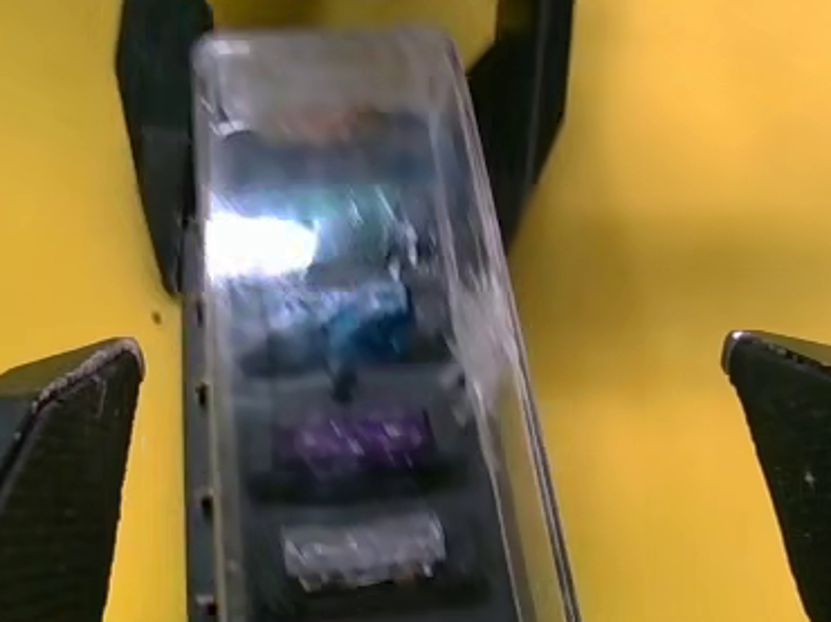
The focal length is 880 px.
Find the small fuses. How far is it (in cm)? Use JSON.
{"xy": [362, 555], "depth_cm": 11.6}
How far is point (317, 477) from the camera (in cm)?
12.1
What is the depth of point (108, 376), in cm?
9.5
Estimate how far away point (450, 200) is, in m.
0.141
